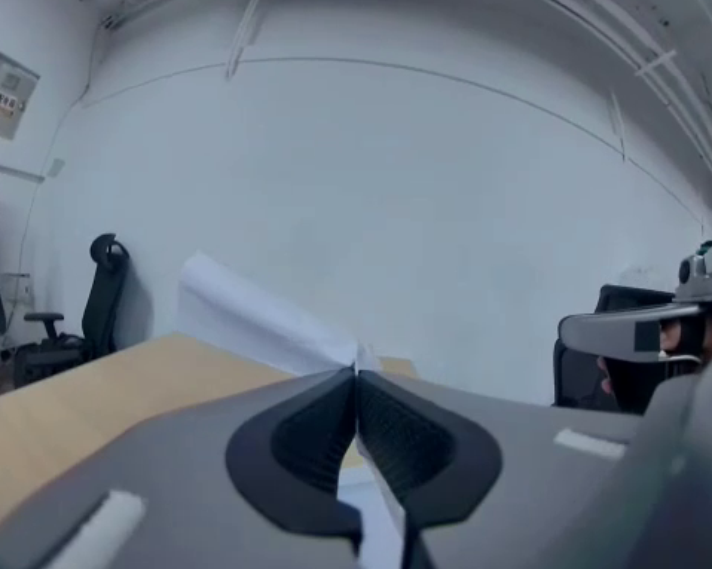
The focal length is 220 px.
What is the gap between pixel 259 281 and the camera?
37.52 inches

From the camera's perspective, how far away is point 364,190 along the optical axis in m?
0.912

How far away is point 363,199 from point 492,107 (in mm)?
891

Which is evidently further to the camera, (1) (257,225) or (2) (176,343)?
(1) (257,225)

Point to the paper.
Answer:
(260,309)

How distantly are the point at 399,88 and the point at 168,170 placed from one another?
49.87 inches

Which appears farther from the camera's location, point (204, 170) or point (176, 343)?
point (204, 170)

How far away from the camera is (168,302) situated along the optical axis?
0.961 metres

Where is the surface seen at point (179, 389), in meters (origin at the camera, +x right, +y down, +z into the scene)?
(-0.476, 0.295, 0.496)

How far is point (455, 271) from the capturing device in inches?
37.25

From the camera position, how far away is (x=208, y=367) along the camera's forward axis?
2.133 feet

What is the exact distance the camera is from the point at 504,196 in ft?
2.980

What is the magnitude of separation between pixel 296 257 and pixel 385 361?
0.585m

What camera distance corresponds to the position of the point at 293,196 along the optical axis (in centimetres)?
91.5

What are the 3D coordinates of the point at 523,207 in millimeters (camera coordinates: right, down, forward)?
(837, -370, 913)

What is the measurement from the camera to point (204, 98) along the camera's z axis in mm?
849

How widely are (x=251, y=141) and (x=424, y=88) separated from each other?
35.35 inches
